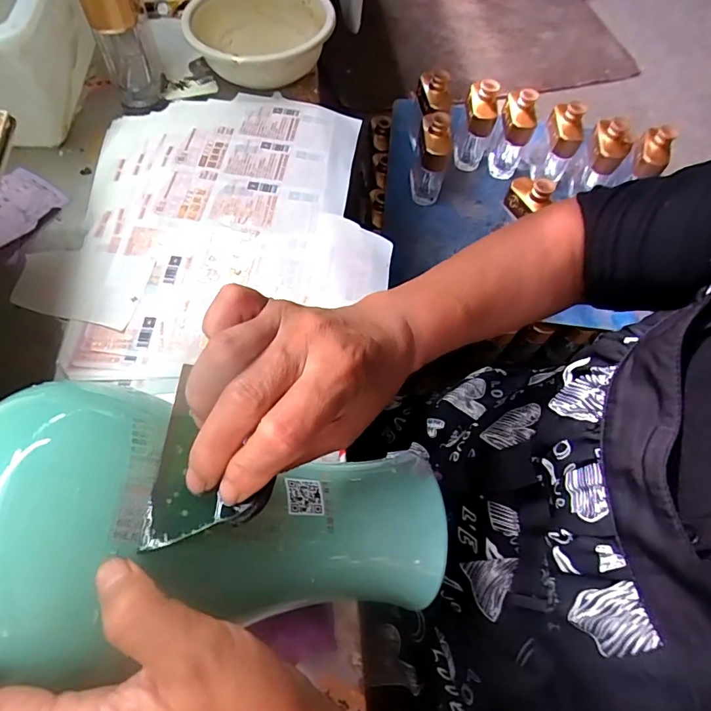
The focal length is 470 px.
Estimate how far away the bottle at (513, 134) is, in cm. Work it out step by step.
Opposite edges: (528, 88), (500, 179)
Actual span ≈ 20.9 cm
Apparent span = √((528 − 500)² + (179 − 88)²) = 95 px
Depth = focal length × actual span / apparent span = 470 × 20.9 / 95 = 103.4 cm
